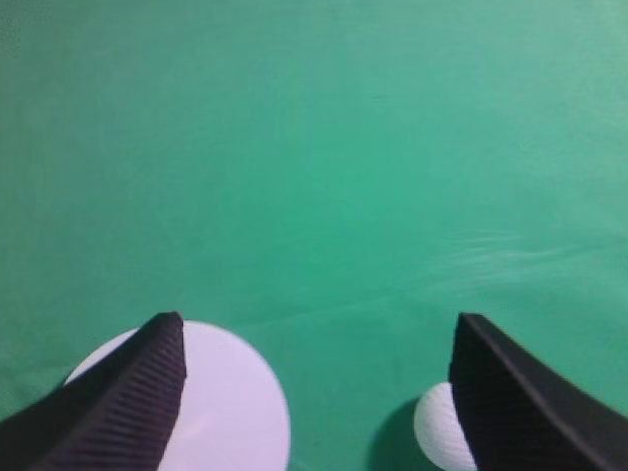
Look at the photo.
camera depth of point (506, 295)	0.272 m
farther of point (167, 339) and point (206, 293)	point (206, 293)
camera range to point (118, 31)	0.282 m
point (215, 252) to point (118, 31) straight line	0.138 m
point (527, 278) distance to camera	0.273 m
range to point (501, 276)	0.273 m
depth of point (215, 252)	0.271 m
